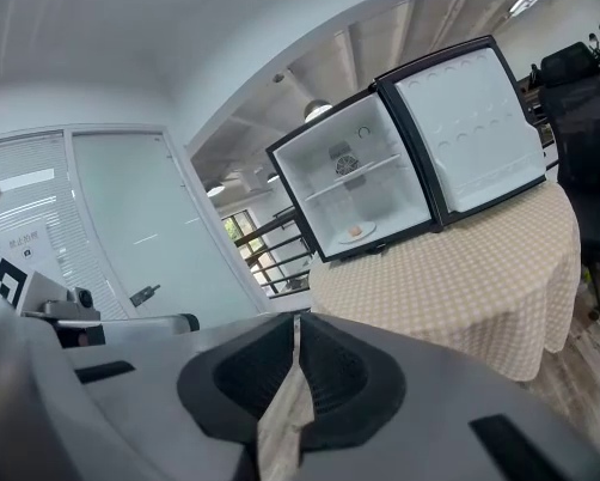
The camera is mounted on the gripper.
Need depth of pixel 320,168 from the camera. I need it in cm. ~74.6 cm
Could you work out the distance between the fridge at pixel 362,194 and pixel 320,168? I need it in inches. ~8.5 in
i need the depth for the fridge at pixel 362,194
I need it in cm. ~73.6 cm
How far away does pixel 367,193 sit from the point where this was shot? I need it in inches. ~28.6 in
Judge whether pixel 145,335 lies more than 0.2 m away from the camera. No
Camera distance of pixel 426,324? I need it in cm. ~28.1 cm
